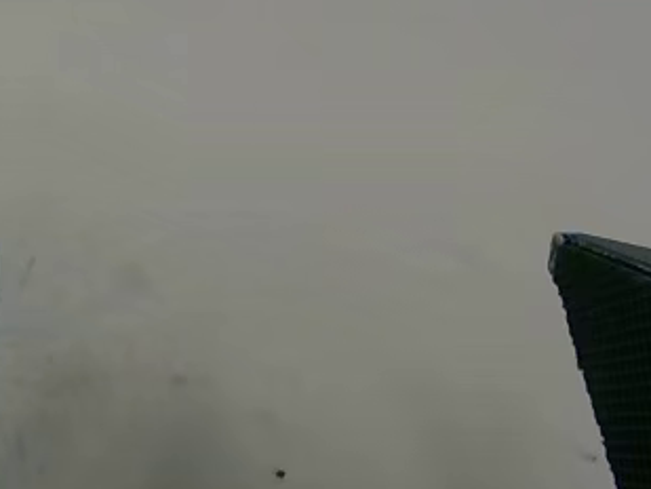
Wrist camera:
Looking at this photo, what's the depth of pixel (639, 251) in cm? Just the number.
9.9
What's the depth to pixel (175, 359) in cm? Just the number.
16.4
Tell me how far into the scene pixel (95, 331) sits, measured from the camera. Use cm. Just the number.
16.5
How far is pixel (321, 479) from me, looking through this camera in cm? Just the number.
15.2
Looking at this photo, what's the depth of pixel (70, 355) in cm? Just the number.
16.0
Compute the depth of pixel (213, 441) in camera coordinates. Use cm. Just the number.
15.4
